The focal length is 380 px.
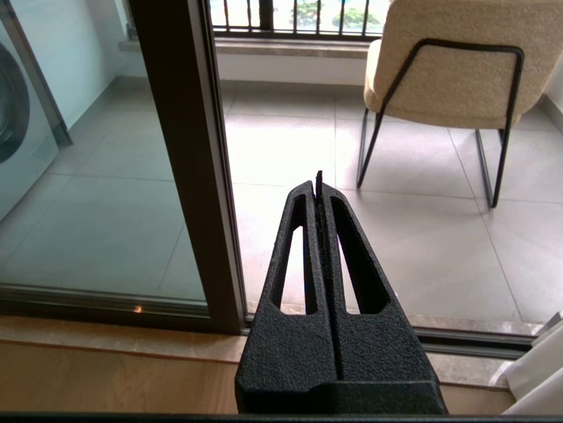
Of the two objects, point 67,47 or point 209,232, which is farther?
point 209,232

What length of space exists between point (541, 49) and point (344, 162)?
893 millimetres

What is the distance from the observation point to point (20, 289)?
3.836 feet

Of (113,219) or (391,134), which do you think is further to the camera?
(391,134)

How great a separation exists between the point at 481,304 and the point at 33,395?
1393 mm

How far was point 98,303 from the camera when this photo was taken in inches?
45.00

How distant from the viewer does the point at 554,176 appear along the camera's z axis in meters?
1.790

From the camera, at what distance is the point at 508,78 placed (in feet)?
4.109

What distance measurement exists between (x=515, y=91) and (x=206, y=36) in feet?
3.684

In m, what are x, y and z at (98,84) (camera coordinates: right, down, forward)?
(-0.311, -0.214, 0.654)

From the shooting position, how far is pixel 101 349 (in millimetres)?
1128

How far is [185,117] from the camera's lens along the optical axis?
66.4cm

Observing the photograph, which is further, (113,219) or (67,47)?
(113,219)

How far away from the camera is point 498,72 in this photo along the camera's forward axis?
124.3cm

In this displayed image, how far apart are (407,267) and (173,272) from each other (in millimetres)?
840

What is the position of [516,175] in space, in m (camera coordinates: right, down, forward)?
(1.104, -0.166, 1.792)

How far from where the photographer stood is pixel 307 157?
1.896 metres

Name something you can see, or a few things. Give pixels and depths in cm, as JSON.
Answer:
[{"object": "balcony door", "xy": [189, 147], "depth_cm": 70.6}]
